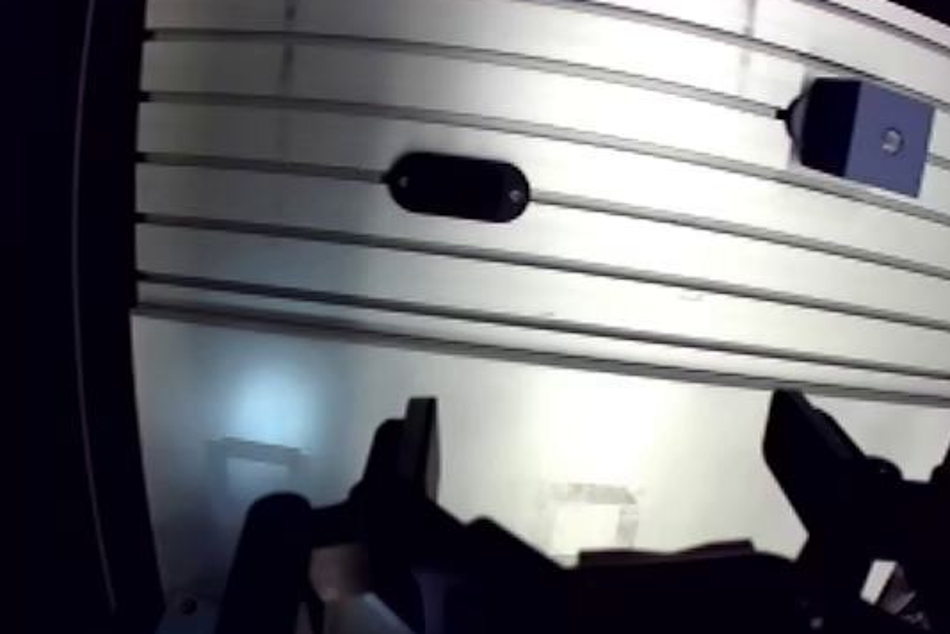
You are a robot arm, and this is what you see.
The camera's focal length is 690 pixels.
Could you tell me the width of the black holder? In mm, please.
Around 47 millimeters, I'd say.
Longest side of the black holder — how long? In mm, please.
112 millimeters or so.
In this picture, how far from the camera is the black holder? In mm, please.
Estimated at 484 millimeters.
